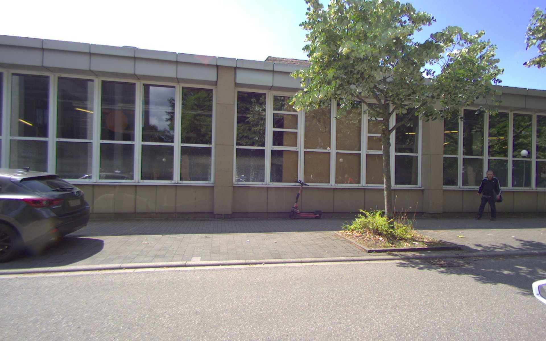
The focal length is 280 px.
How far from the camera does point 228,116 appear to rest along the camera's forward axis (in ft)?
28.7

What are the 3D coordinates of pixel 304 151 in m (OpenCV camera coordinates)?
(1.02, -0.71, 9.83)

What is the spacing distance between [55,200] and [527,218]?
1378cm

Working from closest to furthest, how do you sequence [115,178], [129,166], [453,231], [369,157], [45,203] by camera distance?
[45,203]
[453,231]
[115,178]
[129,166]
[369,157]

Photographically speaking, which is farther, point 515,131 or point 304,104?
point 515,131

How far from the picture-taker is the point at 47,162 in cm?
817

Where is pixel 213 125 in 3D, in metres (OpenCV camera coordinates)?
(-1.91, -1.40, 8.71)

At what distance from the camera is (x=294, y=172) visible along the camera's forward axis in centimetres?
980

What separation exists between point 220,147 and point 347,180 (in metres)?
4.72

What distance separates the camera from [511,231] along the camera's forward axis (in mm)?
7676

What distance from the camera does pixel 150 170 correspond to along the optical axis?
9698 mm

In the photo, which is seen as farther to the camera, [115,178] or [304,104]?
[115,178]

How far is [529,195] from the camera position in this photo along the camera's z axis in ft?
37.8

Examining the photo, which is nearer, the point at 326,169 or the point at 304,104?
the point at 304,104

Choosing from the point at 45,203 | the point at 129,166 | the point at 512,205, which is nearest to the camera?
the point at 45,203

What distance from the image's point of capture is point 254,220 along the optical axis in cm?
827

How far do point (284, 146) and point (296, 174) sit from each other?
3.34 feet

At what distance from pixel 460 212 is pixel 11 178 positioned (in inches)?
522

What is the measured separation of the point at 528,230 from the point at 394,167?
5.08 meters

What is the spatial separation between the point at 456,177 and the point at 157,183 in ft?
36.1

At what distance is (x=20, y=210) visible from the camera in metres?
4.55

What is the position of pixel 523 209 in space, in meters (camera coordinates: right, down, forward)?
(10.19, 1.47, 11.50)

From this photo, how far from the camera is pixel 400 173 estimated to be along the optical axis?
38.4 ft
